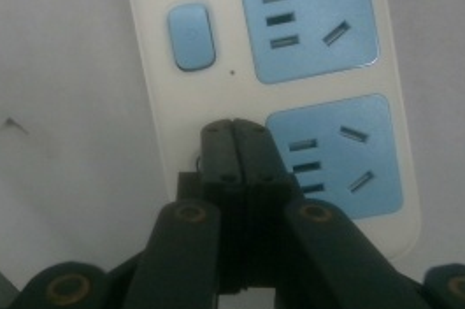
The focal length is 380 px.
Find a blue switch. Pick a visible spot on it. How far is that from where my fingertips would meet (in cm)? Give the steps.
Where the fingertips would meet: at (227, 146), depth ≈ 11.2 cm
Blue switch: at (192, 35), depth ≈ 10.6 cm
Forward = object depth − fingertip depth = 10.6 − 11.2 = -0.6 cm
Right of the fingertips ≈ -1.0 cm
Down from the fingertips ≈ -3.1 cm
Total distance = √(forward² + right² + down²) = √((-0.6)² + (-1.0)² + (-3.1)²) = 3.3 cm
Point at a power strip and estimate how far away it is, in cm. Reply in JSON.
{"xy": [283, 11], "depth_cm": 10.4}
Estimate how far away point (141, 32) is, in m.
0.107
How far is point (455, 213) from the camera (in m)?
0.135
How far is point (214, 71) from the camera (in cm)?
10.7
